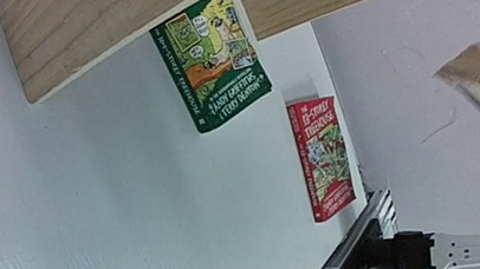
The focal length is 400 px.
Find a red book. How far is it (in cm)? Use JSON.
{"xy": [315, 122], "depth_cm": 65.2}
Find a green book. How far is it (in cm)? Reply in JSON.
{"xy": [209, 57], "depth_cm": 47.0}
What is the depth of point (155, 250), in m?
0.40
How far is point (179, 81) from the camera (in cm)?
45.1
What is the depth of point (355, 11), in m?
0.73
